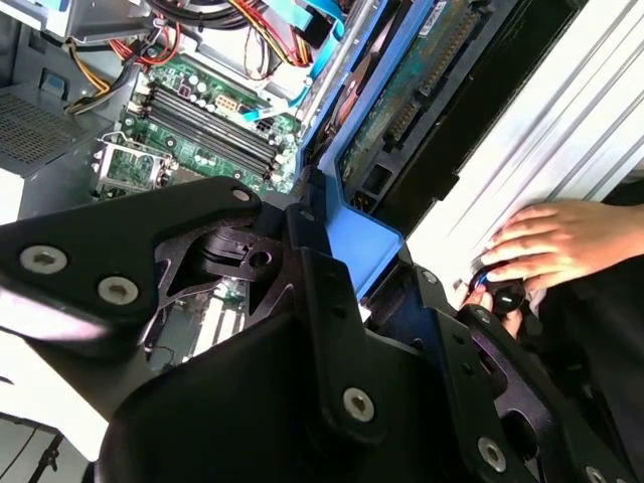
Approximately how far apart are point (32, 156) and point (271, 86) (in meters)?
0.211

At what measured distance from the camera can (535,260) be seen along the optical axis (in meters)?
0.448

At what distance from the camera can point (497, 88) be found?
11.3 centimetres

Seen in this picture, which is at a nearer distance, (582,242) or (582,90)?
(582,90)

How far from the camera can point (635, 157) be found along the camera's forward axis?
1.450 ft

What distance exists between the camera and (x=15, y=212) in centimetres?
28.9

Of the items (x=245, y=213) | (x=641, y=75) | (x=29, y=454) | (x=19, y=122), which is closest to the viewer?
(x=245, y=213)

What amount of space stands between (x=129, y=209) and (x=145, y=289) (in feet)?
0.076

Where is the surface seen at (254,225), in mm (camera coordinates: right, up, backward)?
(-18, 4, -110)

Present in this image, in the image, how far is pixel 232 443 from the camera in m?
0.058

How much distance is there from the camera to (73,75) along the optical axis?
0.382 meters

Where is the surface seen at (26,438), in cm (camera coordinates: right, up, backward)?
(-98.6, -66.7, -132.1)

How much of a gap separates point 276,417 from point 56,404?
36mm

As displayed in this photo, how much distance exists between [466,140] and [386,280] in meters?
0.051

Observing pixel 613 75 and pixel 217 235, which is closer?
pixel 217 235

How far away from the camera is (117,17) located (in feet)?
0.923

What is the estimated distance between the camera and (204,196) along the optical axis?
0.100 m

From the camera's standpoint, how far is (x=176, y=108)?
1.262 ft

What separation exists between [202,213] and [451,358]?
66 mm

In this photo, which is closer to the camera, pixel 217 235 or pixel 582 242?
pixel 217 235

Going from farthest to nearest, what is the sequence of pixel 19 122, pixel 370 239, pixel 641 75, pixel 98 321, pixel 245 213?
1. pixel 641 75
2. pixel 19 122
3. pixel 370 239
4. pixel 245 213
5. pixel 98 321

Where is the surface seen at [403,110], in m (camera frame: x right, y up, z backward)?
(0.026, 0.041, -0.125)

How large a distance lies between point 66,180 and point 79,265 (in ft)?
1.134
